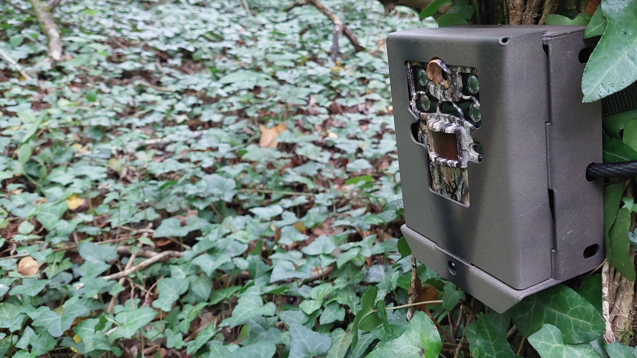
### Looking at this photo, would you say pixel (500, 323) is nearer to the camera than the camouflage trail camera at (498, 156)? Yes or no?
No.

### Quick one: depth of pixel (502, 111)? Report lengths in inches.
11.7 inches.

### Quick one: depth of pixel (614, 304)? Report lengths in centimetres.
34.1 centimetres.

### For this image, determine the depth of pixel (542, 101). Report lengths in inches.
11.8 inches.

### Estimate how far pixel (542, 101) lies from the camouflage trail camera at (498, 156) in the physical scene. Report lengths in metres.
0.036 metres.

